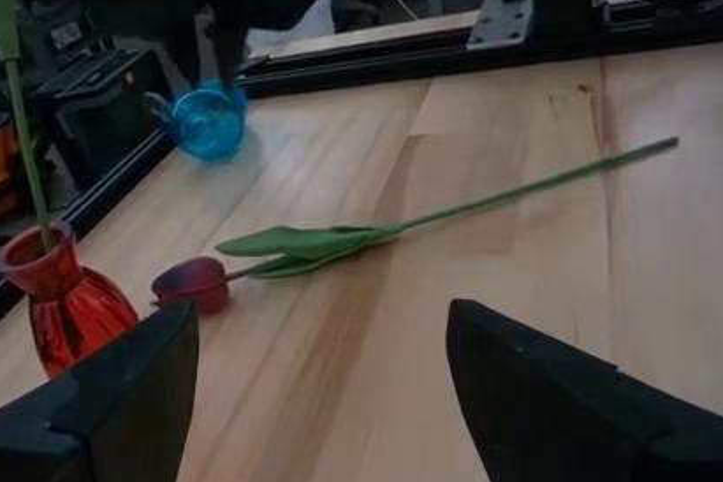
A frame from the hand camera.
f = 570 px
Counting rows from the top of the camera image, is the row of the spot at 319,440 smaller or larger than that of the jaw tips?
The row number is larger for the spot at 319,440.
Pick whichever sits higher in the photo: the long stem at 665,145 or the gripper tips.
In the photo, the long stem at 665,145 appears higher than the gripper tips.
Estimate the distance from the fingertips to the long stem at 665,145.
33.9 cm, roughly.
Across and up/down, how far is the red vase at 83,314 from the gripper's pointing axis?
Shift 9.9 cm to the left and 6.8 cm down.
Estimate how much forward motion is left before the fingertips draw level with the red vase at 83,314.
Approximately 13.1 cm.
